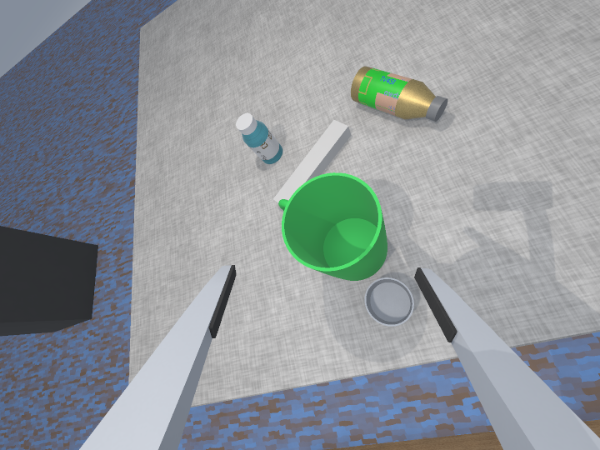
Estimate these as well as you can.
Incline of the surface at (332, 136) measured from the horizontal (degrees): 0
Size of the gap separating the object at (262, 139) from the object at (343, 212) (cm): 13.5
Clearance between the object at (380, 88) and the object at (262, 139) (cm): 14.1
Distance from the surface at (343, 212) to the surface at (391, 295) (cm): 12.4
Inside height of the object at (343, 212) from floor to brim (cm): 13.1
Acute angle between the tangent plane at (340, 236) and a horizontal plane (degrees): 0
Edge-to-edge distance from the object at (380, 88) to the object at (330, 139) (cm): 4.5
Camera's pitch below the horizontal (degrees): 62
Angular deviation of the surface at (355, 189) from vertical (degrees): 0
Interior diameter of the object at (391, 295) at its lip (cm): 5.0
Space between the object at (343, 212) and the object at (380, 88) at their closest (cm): 15.4
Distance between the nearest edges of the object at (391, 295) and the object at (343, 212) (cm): 1.0
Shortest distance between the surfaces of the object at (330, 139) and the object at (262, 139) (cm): 6.0
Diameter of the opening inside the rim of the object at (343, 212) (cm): 9.3
